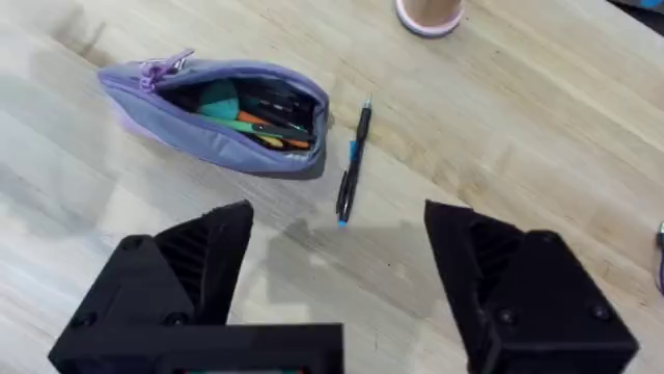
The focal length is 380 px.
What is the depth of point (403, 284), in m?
0.406
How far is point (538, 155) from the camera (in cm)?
43.5
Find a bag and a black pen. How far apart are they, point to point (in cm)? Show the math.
Bag: pixel (156, 88), depth: about 31.7 cm
Black pen: pixel (351, 175), depth: about 40.9 cm
Offset across the image: about 18.1 cm
Depth offset = 40.9 - 31.7 = 9.2 cm
Straight-line distance = sqrt(offset across the image^2 + depth offset^2) = sqrt(18.1^2 + 9.2^2) = 20.3 cm
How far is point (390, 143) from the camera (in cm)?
42.4
